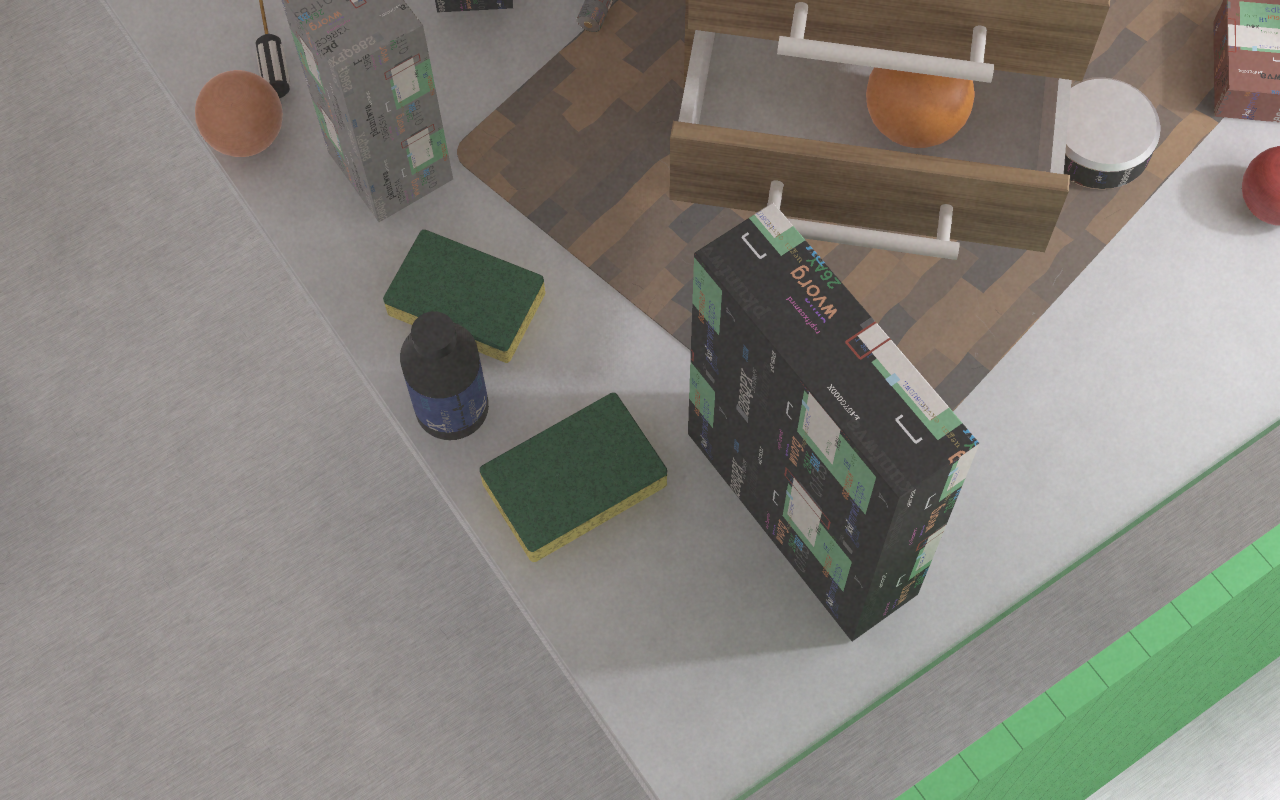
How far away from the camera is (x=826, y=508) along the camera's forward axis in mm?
1170

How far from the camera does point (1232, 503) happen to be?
2269 mm

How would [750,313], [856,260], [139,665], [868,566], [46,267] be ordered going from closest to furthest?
[750,313] → [868,566] → [856,260] → [139,665] → [46,267]

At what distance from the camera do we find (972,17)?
1099mm

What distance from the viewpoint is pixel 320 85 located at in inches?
52.48

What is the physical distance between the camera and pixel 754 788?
4.161 ft

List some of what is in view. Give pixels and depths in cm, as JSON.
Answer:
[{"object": "ball", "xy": [238, 113], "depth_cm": 141.0}]

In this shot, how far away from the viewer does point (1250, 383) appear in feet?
4.52

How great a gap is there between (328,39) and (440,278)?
0.21m

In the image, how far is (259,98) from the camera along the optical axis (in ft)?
4.65

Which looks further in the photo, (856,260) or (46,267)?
(46,267)

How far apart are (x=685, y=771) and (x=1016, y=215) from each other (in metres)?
0.43

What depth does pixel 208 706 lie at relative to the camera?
217.8cm

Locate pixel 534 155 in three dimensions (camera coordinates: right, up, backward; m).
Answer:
(-0.083, 0.192, -1.461)

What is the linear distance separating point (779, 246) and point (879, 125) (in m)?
0.14

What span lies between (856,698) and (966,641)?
0.309 feet

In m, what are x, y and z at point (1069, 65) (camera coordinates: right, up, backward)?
(0.260, 0.203, -1.126)

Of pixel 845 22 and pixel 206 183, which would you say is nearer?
pixel 845 22
